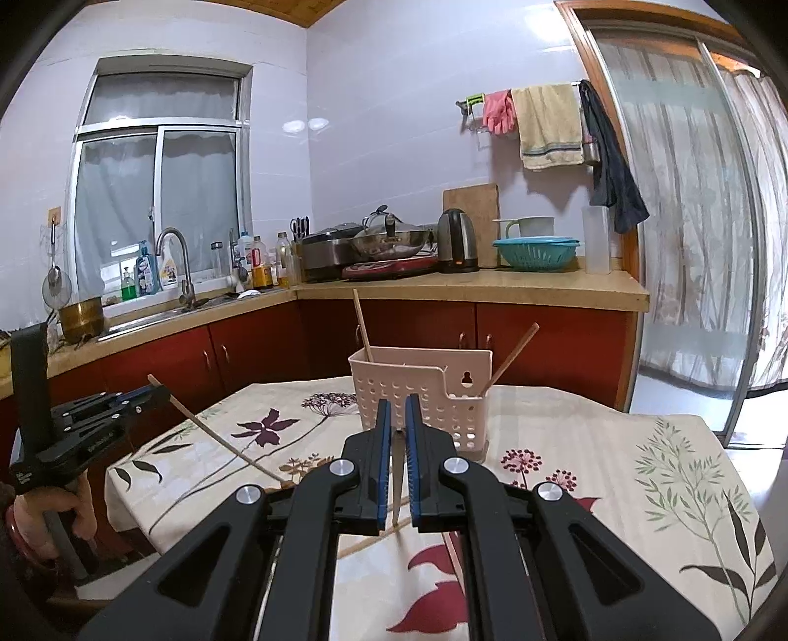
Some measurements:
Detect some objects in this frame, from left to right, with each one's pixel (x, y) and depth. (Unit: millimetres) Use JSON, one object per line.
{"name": "metal faucet", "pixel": [187, 299], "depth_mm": 1096}
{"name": "red induction cooker", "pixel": [417, 265], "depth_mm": 1025}
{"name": "pink plastic basket", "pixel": [448, 383], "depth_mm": 406}
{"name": "electric kettle", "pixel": [457, 250], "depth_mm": 978}
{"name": "wooden cutting board", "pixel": [480, 202], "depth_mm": 1109}
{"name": "pink rubber glove", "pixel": [499, 116], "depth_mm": 867}
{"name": "teal plastic basket", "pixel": [541, 253], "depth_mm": 821}
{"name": "yellow towel", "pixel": [548, 117], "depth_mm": 779}
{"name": "dark blue cloth", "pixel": [615, 186], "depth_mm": 718}

